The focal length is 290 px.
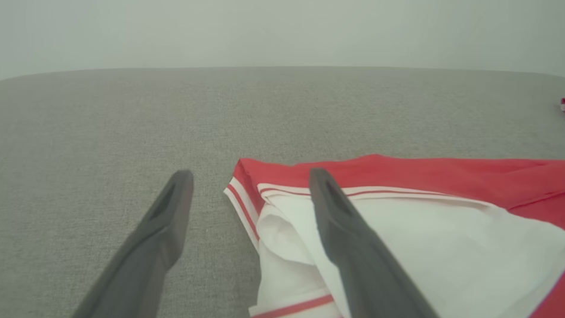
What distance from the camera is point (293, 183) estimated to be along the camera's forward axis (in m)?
0.20

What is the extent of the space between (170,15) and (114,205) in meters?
0.44

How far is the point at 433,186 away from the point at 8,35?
28.34 inches

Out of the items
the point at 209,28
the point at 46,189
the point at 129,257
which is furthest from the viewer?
the point at 209,28

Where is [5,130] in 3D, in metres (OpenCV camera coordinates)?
(-0.280, -0.029, 0.261)

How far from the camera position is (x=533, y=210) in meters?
0.23

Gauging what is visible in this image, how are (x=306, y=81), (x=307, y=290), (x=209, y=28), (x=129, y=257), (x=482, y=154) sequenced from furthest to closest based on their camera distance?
1. (x=209, y=28)
2. (x=306, y=81)
3. (x=482, y=154)
4. (x=307, y=290)
5. (x=129, y=257)

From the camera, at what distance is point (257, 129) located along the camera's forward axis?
0.30 m

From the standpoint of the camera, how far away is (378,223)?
0.593 feet

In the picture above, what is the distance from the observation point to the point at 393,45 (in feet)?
2.07

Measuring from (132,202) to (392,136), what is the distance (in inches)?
10.04

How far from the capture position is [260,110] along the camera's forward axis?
1.080 ft

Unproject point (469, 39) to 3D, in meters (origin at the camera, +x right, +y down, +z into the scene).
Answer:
(0.407, -0.261, 0.652)

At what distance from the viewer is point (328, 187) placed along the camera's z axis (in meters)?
0.10

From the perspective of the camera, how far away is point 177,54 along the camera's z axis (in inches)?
22.16

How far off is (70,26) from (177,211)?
60.8 cm

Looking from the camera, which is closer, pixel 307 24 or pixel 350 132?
pixel 350 132

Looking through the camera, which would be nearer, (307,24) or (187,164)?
(187,164)

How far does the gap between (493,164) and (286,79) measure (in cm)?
25.2

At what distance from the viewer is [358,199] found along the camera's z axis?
0.20m

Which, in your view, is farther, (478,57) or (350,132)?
(478,57)

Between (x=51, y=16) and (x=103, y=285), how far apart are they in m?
0.63

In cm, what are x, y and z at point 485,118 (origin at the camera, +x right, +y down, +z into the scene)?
(24.4, -4.9, 36.5)
